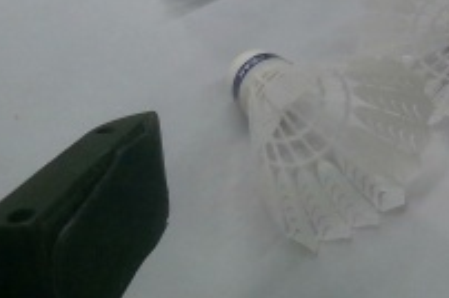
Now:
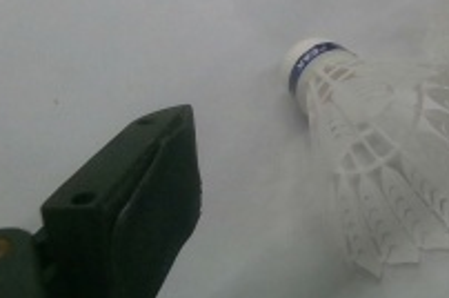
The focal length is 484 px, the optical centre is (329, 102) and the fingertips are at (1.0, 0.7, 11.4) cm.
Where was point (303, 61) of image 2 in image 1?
[243, 69]
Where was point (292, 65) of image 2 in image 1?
[234, 74]
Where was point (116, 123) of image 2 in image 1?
[75, 134]
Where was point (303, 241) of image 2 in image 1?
[247, 226]
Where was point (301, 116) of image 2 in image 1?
[244, 120]
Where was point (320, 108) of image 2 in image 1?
[258, 108]
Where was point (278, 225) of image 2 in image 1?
[225, 214]
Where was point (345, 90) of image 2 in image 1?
[279, 90]
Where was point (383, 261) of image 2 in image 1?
[319, 239]
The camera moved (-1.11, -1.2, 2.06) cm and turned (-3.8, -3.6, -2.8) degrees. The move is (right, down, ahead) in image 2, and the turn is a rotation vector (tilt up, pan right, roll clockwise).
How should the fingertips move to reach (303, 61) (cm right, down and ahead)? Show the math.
In image 1: (243, 69)
Lens distortion: small
Without the rotation = (243, 69) rotated by (3.8, 3.6, 2.8) degrees = (276, 34)
Disparity in x = 276 - 303 = -27 px
Pixels from centre = 276 - 329 = -53 px
Depth = (focal length × move right - pixels from centre × move ahead) / disparity = (484 × (-1.11) - (-53) × 2.06) / (-27) = (-537.24 - (-109.18)) / (-27) = -428.06 / (-27) = 15.9 cm
Right of the camera = (x - centre x) × depth / focal length = (303 - 329) × 15.9 / 484 = -0.9 cm
Down from the camera = (y - centre y) × depth / focal length = (61 - 102) × 15.9 / 484 = -1.3 cm
Offset = (right, down, depth) - fingertips = (-0.9, -1.3, 15.9) - (1.0, 0.7, 11.4) = (-1.9, -2.0, 4.5) cm
Between the fingers? no
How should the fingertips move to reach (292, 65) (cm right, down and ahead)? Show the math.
In image 1: (234, 74)
Lens distortion: small
Without the rotation = (234, 74) rotated by (3.8, 3.6, 2.8) degrees = (267, 38)
Disparity in y = 38 - 65 = -27 px
Pixels from centre = 38 - 102 = -64 px
Depth = (focal length × move down - pixels from centre × move ahead) / disparity = (484 × (-1.2) - (-64) × 2.06) / (-27) = (-580.8 - (-131.84)) / (-27) = -448.96 / (-27) = 16.6 cm
Right of the camera = (x - centre x) × depth / focal length = (292 - 329) × 16.6 / 484 = -1.3 cm
Down from the camera = (y - centre y) × depth / focal length = (65 - 102) × 16.6 / 484 = -1.3 cm
Offset = (right, down, depth) - fingertips = (-1.3, -1.3, 16.6) - (1.0, 0.7, 11.4) = (-2.3, -2.0, 5.2) cm
Between the fingers? no
